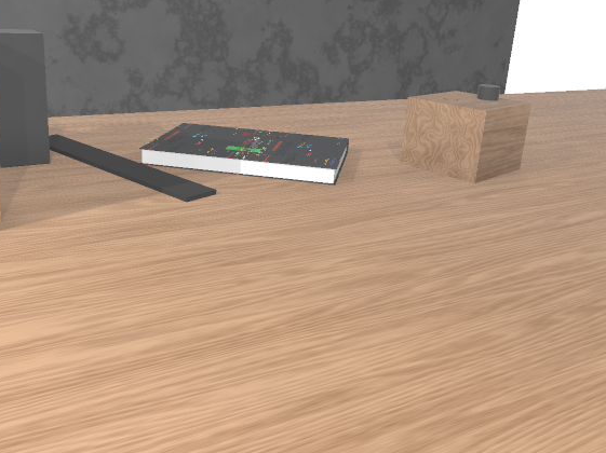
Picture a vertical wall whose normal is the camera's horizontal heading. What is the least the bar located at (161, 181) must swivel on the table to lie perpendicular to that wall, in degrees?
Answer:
52
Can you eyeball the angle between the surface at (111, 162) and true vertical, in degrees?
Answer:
89
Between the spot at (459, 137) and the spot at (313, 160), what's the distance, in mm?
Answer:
139
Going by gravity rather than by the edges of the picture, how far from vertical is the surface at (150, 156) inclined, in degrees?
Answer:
1
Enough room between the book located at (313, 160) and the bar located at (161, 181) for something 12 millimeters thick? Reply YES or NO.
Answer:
NO
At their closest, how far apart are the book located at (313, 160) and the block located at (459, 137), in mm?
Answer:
55
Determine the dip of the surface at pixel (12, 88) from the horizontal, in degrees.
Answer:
90
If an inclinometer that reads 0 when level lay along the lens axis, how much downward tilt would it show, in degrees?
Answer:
21
